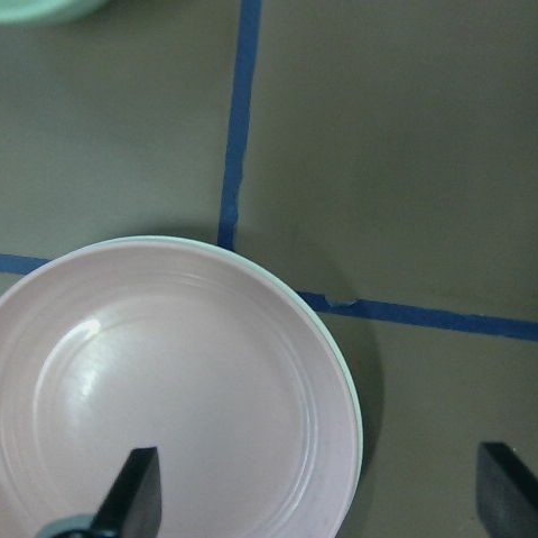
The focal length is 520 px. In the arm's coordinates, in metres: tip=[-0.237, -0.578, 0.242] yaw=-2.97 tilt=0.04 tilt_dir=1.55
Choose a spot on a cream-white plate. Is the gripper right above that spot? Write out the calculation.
Cream-white plate: pixel (165, 342)
Going straight down, the gripper lands at: (300, 346)
Gap right in the picture: about -0.075 m
Gap up in the picture: about -0.001 m
Picture right, in the arm's axes = (cos(yaw), sin(yaw)) = (cos(-2.97), sin(-2.97)) = (-0.985, -0.171)
Picture up, in the arm's axes = (-sin(yaw), cos(yaw)) = (0.171, -0.985)
Move = gap right * picture right + gap up * picture up = -0.075 * (-0.985, -0.171) + (-0.001) * (0.171, -0.985) = (0.074, 0.014) m
Goal = tip + move = (-0.237, -0.578) + (0.074, 0.014) = (-0.163, -0.564) m
Length of the move = sqrt(0.074^2 + 0.014^2) = 0.075 m
Lined up (within 0.02 m)? 0.075 >= 0.02, so no
